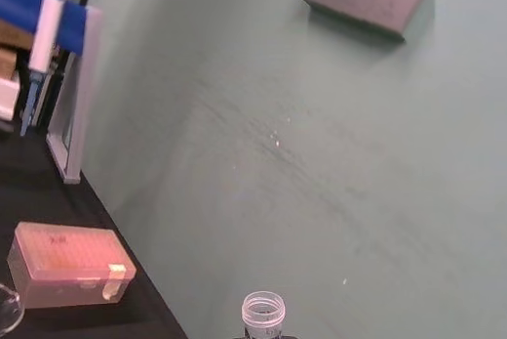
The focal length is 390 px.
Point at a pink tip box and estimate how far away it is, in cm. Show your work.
Position in the image: (62, 265)
Edges: (8, 263), (134, 274)
Apparent span = √((134 - 8)² + (274 - 263)²) = 126 px
Real span ≈ 13.6 cm
Depth = focal length × real span / apparent span = 390 × 13.6 / 126 = 42.1 cm
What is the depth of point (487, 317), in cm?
57.5
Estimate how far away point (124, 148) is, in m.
1.270
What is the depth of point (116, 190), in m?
1.290
